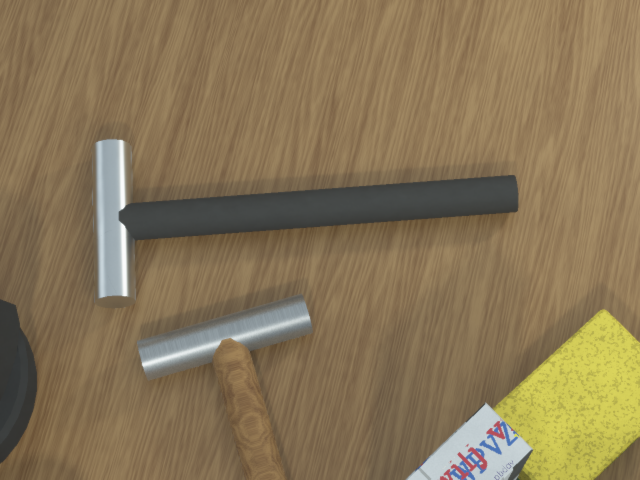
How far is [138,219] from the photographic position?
0.941 m

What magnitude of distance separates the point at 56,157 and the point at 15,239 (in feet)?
0.211

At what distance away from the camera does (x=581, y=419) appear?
2.888ft

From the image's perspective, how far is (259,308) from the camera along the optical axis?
921 millimetres

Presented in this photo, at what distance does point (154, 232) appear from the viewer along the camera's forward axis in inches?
37.17

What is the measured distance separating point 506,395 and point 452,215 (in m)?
0.124

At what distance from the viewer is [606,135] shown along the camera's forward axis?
0.983m

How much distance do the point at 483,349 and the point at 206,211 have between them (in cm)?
20.2

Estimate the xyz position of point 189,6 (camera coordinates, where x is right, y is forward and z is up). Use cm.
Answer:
(-9.3, 102.4, 16.7)

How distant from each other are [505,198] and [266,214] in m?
0.157

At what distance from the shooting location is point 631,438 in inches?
34.49

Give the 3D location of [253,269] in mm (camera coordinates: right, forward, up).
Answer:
(-44, 954, -20)

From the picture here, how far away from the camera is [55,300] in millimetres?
949

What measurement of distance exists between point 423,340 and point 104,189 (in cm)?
23.2

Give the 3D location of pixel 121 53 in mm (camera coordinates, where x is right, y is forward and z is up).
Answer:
(-140, 1012, 131)

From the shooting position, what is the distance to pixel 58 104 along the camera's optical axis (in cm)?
99.9

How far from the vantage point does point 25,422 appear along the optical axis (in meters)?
0.910

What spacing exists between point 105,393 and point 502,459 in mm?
302
